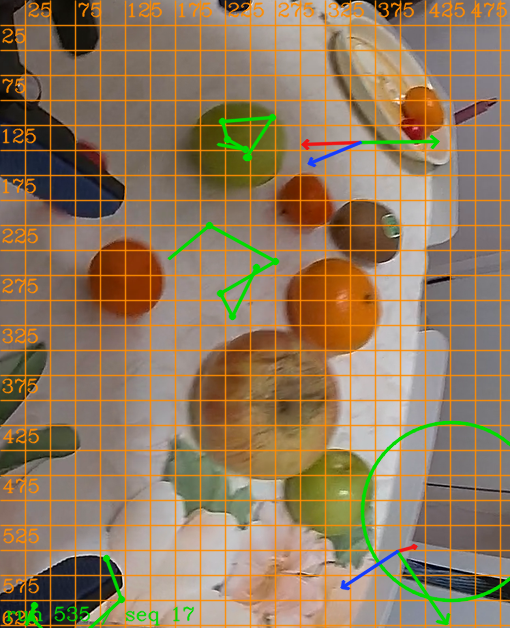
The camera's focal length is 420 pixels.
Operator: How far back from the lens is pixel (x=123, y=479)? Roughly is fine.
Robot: The depth is 180 millimetres.
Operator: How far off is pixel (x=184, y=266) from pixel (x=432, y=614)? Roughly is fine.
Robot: I'd say 336 millimetres.
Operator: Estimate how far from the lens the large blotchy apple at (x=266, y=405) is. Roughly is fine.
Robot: About 175 millimetres.
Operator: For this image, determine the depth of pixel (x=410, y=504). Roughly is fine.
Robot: 273 millimetres.
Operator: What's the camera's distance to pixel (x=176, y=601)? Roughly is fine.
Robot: Somewhere near 177 millimetres.
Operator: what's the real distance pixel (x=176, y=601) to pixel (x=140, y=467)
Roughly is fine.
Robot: ~76 millimetres
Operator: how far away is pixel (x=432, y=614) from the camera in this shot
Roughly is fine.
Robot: Looks like 264 millimetres.
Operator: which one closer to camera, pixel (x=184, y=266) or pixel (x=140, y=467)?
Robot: That's pixel (x=140, y=467).
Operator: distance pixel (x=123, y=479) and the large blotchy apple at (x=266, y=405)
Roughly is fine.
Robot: Best guess: 77 millimetres.
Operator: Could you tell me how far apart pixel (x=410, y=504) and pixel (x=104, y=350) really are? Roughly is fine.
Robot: 239 millimetres
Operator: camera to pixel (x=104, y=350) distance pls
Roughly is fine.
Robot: Pixel (x=104, y=350) sits about 188 millimetres away.
